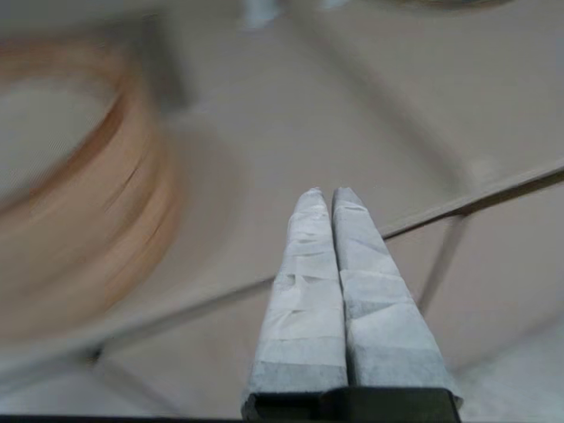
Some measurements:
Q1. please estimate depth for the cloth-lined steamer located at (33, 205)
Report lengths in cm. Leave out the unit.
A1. 25.2

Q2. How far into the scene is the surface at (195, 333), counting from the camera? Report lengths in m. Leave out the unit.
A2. 0.393

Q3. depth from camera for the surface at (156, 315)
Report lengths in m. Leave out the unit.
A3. 0.346

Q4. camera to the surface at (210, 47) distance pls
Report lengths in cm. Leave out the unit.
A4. 63.4

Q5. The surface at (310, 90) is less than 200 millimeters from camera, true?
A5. No.

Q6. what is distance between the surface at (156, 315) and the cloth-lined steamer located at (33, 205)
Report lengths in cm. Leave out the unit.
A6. 14.4

